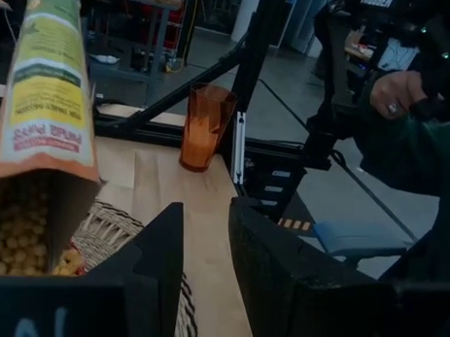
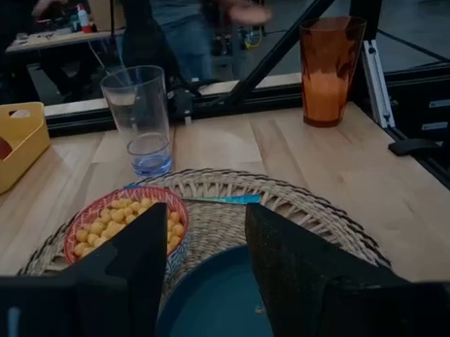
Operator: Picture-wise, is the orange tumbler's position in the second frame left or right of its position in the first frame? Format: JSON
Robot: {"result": "right"}
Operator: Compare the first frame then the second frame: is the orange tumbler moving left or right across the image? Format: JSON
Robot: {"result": "right"}
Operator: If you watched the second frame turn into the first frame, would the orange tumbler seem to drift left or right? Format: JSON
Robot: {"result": "left"}
